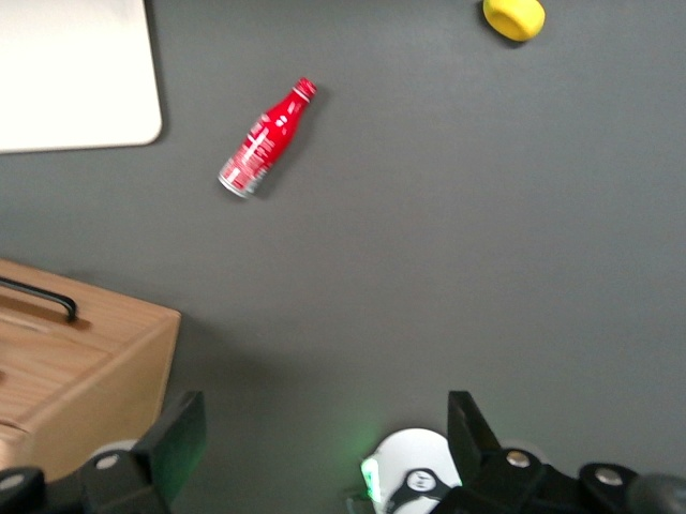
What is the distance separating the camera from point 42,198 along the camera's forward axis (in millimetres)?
638

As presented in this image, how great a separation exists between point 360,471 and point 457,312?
33.9 centimetres

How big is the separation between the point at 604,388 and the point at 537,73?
526 mm

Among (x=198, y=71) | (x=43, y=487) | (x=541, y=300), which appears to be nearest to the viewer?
(x=43, y=487)

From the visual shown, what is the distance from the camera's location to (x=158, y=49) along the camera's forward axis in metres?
0.592

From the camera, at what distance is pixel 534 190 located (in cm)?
62.9

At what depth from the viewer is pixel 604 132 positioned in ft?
2.002

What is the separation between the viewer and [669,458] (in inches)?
28.49

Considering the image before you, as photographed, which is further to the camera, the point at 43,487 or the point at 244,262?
the point at 244,262

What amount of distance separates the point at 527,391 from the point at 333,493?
390 millimetres

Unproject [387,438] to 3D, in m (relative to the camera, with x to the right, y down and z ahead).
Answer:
(0.069, 0.317, 0.719)

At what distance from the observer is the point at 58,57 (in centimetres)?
59.3

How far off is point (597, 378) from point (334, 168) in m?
0.562

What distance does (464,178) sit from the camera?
0.626m

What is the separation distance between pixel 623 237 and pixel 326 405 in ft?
1.816

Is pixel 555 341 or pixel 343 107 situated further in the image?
pixel 555 341

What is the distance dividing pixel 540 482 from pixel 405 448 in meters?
0.670

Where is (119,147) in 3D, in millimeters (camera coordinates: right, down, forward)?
(-346, -168, 621)

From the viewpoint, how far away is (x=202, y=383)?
701 mm

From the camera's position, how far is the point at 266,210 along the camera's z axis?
63.9cm

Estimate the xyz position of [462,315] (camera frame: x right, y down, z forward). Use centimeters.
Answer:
(18.6, 9.4, 67.2)

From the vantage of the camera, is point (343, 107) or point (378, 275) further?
point (378, 275)

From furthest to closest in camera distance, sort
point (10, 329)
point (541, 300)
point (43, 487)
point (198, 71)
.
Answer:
point (541, 300), point (198, 71), point (10, 329), point (43, 487)
